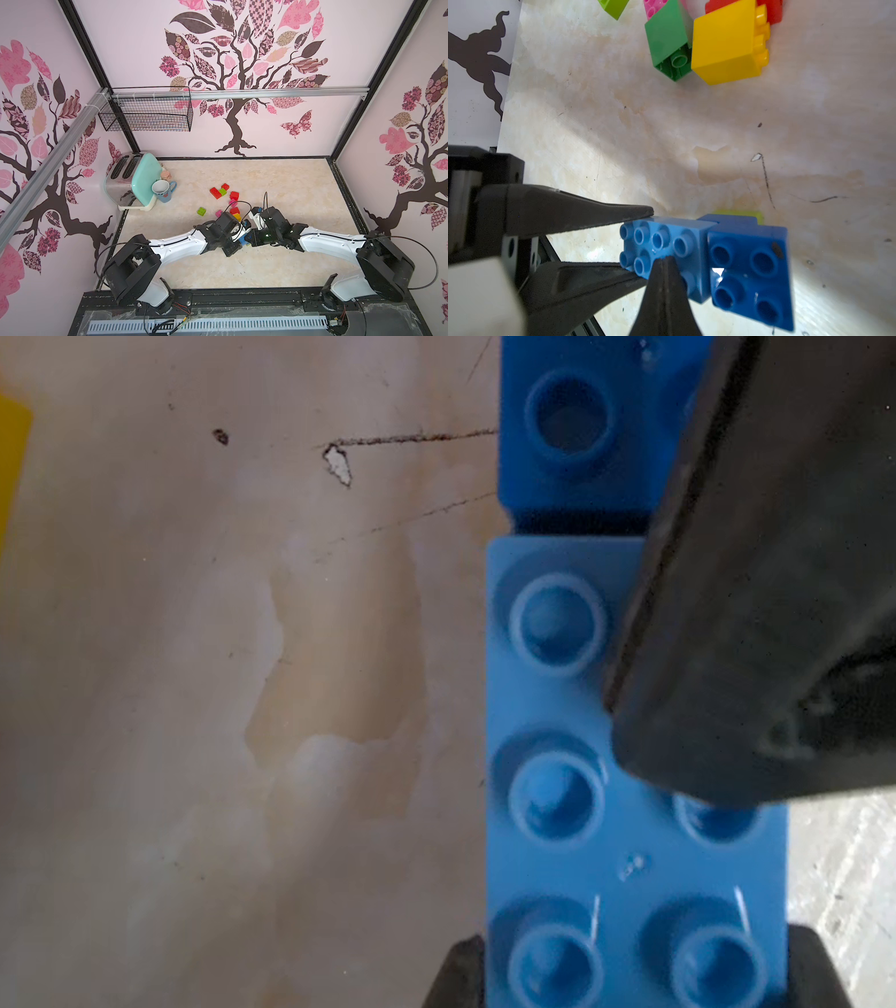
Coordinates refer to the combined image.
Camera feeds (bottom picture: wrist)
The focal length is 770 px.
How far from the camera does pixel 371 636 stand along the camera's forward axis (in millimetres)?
140

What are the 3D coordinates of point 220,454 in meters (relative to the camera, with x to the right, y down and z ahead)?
(-0.038, -0.037, 0.143)

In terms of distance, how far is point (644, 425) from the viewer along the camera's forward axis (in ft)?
0.242

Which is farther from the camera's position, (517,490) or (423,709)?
(423,709)

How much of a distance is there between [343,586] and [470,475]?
2.9 centimetres

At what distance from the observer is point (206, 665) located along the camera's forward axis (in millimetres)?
144

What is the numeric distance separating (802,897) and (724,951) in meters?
0.064

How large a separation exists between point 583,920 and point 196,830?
0.086 m

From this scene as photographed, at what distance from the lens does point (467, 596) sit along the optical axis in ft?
0.451

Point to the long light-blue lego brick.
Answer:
(639, 847)

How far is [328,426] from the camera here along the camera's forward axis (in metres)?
0.140

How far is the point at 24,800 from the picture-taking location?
0.150 m

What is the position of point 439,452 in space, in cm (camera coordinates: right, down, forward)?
(-0.1, -3.7, 13.7)

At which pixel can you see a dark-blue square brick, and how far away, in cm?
(576, 356), 7.5 cm

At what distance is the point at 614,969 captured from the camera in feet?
0.264

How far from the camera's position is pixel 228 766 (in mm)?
145

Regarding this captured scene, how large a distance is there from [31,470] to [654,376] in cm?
11.7

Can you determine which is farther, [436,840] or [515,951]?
[436,840]
